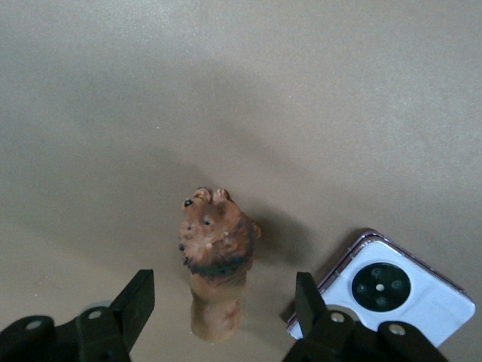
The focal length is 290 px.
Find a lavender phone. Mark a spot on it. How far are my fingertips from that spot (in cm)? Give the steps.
Where the fingertips would meet: at (225, 294), depth ~ 16.4 cm
Lavender phone: at (392, 298), depth ~ 16.3 cm
Ahead = object depth - fingertip depth = 16.3 - 16.4 = -0.1 cm
Right of the fingertips ~ 9.4 cm
Down from the fingertips ~ 0.2 cm
Total distance = sqrt(ahead**2 + right**2 + down**2) = sqrt((-0.1)**2 + 9.4**2 + 0.2**2) = 9.4 cm
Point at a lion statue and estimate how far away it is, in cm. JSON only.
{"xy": [217, 257], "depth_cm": 11.3}
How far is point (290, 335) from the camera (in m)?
0.20
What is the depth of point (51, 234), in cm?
21.4
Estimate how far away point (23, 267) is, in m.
0.23
